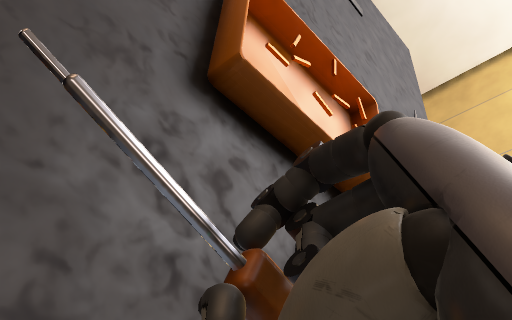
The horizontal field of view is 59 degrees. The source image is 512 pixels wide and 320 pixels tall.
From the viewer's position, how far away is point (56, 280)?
25.8 centimetres

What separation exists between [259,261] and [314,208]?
0.024 metres

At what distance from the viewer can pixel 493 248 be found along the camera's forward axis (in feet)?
0.217

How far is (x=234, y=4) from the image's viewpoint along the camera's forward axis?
0.514m

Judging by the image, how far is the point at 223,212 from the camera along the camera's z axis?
0.392 m

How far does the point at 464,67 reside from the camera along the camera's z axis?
2.131m

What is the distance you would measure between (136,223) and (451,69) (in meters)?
2.143

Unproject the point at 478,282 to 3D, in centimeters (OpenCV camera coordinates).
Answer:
(3.2, 1.8, 6.5)

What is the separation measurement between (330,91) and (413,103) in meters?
0.485

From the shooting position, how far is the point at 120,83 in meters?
0.363

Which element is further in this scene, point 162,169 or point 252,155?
point 252,155

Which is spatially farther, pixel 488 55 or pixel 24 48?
pixel 488 55

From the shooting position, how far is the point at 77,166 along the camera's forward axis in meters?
0.300

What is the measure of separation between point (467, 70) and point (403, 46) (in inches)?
42.54

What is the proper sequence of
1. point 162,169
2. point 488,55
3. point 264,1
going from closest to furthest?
point 162,169 < point 264,1 < point 488,55

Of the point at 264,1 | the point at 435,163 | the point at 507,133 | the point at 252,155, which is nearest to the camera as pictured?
the point at 435,163

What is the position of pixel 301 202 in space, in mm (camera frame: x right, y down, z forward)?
(16, 15, 155)

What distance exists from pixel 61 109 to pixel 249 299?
23.2cm

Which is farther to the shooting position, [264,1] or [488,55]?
[488,55]

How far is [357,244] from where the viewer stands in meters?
0.081

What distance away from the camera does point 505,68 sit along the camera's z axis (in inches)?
79.55

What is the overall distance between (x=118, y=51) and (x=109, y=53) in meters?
0.011

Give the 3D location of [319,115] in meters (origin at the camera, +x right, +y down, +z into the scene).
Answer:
(0.088, -0.061, 0.622)
